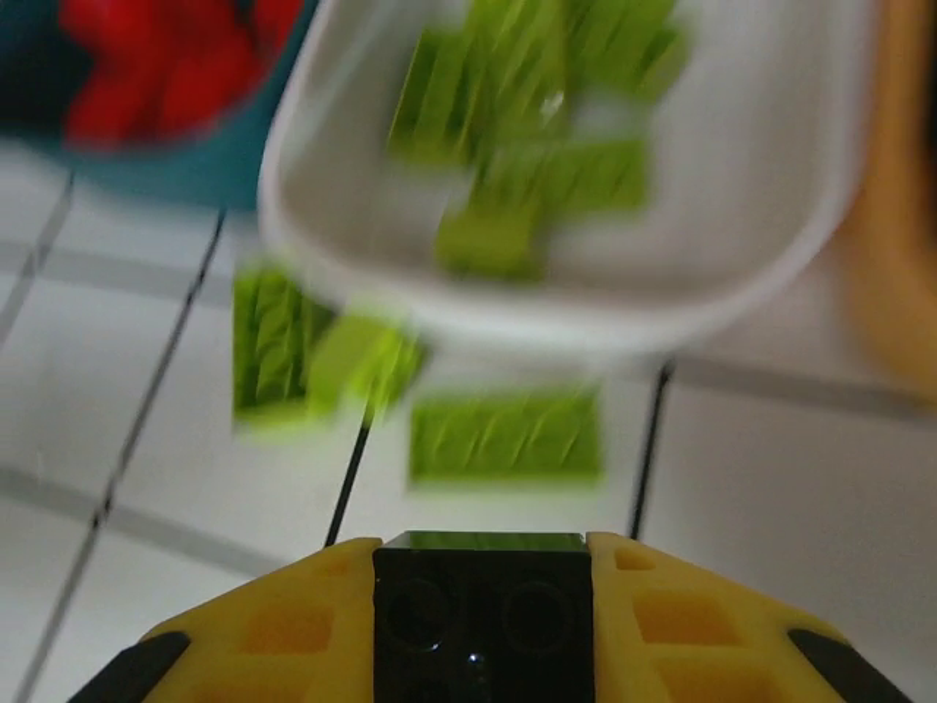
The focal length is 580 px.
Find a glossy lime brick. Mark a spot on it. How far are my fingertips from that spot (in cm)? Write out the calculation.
Where the fingertips would meet: at (480, 571), depth ≈ 9.3 cm
Glossy lime brick: at (519, 435), depth ≈ 18.8 cm
Ahead = object depth - fingertip depth = 18.8 - 9.3 = 9.5 cm
Right of the fingertips ≈ 1.4 cm
Down from the fingertips ≈ -0.9 cm
Straight-line distance = √(ahead² + right² + down²) = √(9.5² + 1.4² + (-0.9)²) = 9.6 cm
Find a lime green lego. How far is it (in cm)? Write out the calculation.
Location: (483, 242)
Edges: (435, 250), (537, 240)
Span in pixels = √((537 - 435)² + (250 - 240)²) = 102 px
Actual span ≈ 3.4 cm
Distance from the camera = focal length · actual span / span in pixels = 580 · 3.4 / 102 = 19.3 cm
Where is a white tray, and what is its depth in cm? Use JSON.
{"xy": [756, 135], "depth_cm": 20.9}
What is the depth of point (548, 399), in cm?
19.0
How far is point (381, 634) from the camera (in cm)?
6.7
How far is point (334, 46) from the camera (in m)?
0.198
